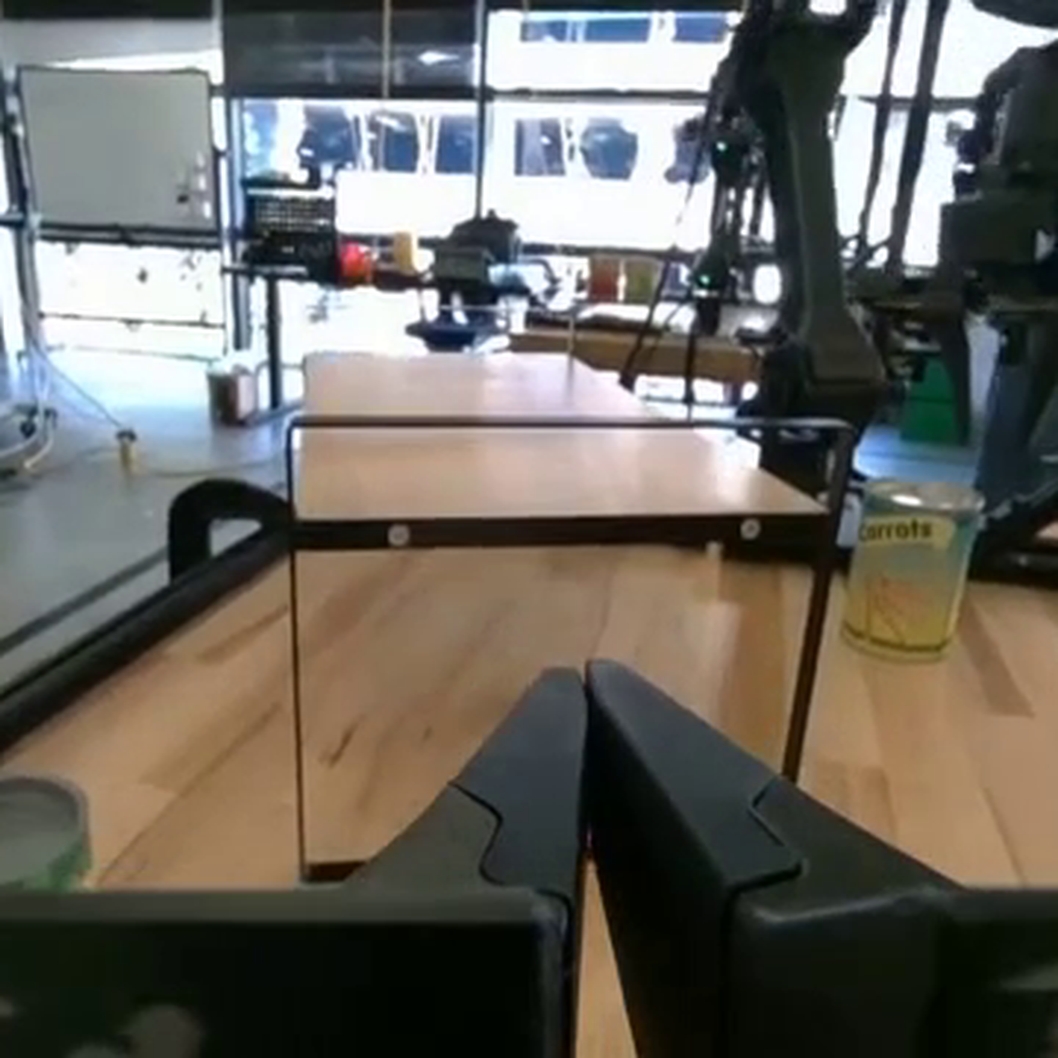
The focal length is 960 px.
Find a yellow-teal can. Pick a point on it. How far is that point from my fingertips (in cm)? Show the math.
Where the fingertips would meet: at (579, 705), depth ~ 11.0 cm
Yellow-teal can: at (915, 515), depth ~ 56.2 cm
Ahead = object depth - fingertip depth = 56.2 - 11.0 = 45.2 cm
Right of the fingertips ~ 24.1 cm
Down from the fingertips ~ -3.3 cm
Total distance = sqrt(ahead**2 + right**2 + down**2) = sqrt(45.2**2 + 24.1**2 + (-3.3)**2) = 51.3 cm
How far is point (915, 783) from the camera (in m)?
0.452
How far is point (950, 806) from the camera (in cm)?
43.4
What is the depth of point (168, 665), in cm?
53.4
